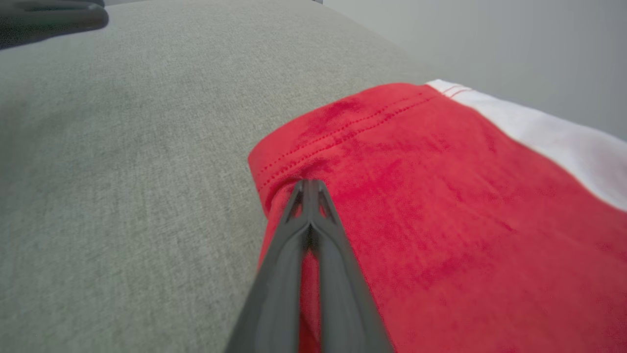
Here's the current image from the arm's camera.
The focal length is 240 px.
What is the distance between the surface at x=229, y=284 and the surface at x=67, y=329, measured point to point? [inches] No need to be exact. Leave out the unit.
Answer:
2
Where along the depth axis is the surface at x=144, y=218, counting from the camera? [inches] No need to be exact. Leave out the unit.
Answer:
4
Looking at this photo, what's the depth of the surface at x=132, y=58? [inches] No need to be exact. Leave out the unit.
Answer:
8
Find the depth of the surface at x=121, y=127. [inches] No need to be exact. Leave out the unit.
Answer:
6
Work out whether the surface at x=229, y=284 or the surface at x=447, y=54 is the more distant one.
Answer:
surface at x=447, y=54
